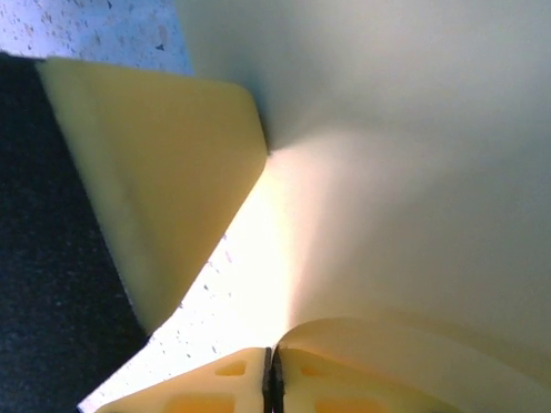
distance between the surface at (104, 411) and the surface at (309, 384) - 32 millimetres
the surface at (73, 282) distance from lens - 48 millimetres
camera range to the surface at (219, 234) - 64 millimetres
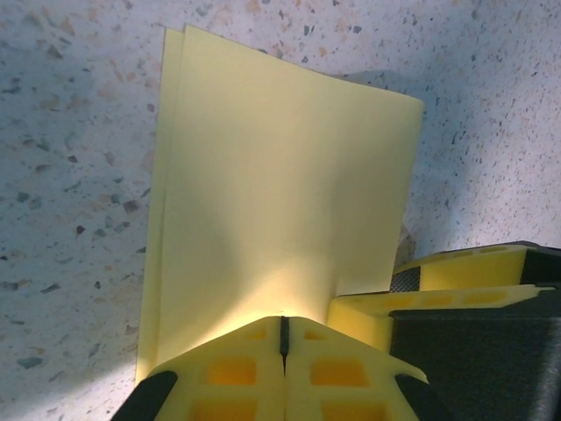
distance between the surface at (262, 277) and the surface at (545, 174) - 251 millimetres
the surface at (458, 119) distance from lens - 158 millimetres
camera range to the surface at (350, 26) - 106 millimetres
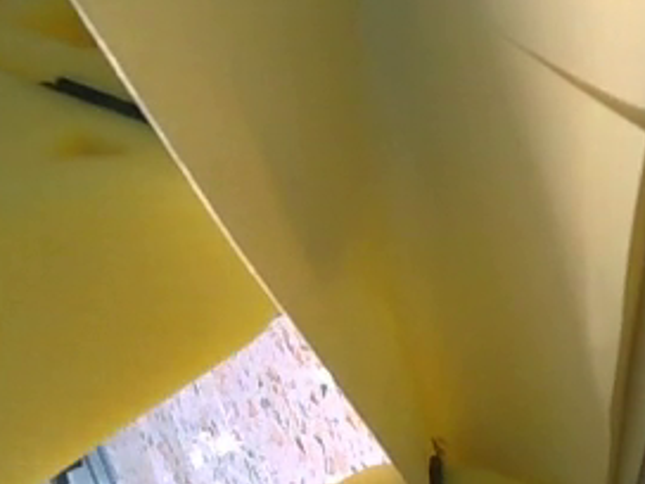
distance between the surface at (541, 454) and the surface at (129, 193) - 42 millimetres
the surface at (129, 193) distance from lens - 71 millimetres
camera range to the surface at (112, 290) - 73 millimetres
